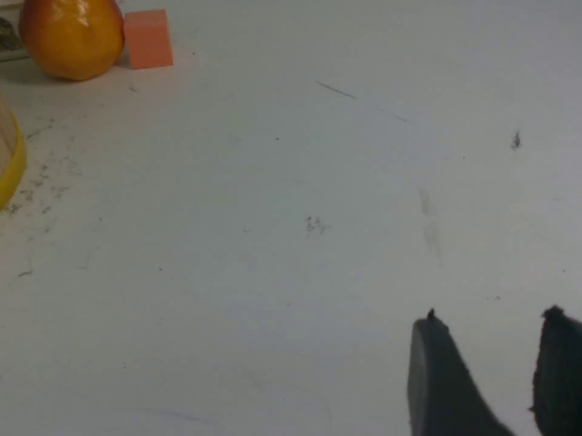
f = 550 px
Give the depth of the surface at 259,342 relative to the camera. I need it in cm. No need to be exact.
26

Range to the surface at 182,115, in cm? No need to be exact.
41

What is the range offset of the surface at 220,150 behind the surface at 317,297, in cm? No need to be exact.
10

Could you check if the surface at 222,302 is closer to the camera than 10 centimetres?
nope

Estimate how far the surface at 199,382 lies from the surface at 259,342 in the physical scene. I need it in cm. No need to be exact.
3

